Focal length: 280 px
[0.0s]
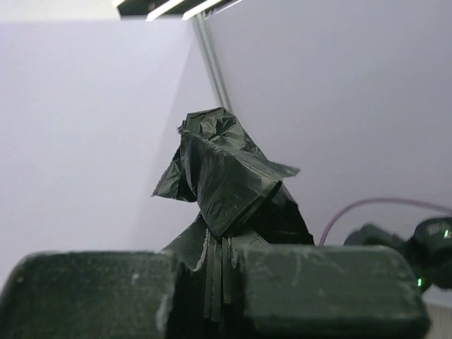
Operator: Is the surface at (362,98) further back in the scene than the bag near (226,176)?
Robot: yes
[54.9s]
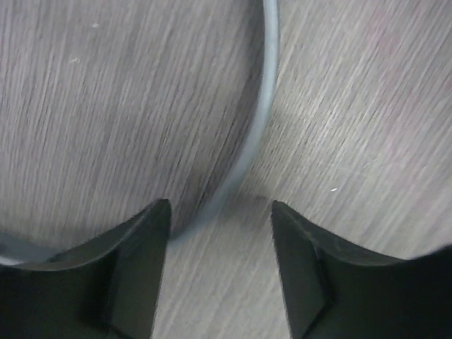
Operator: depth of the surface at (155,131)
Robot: around 15.3 centimetres
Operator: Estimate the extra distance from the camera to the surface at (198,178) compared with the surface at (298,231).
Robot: around 6.1 centimetres
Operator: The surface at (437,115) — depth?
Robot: around 14.0 centimetres
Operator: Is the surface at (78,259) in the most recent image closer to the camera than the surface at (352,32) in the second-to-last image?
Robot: yes
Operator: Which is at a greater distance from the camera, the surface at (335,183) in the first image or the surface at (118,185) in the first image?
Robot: the surface at (335,183) in the first image
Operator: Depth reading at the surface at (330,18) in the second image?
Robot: around 13.1 centimetres
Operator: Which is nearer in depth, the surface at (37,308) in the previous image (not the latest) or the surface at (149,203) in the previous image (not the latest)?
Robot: the surface at (37,308) in the previous image (not the latest)
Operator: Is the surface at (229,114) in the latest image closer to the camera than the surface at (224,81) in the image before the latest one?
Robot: yes
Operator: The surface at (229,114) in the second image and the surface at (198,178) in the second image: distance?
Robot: around 4.0 centimetres
